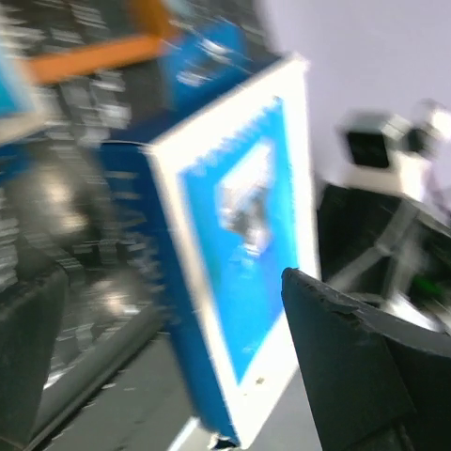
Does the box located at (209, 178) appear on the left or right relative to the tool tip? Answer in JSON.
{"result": "right"}
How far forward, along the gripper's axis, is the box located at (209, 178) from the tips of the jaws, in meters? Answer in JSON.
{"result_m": 0.031}
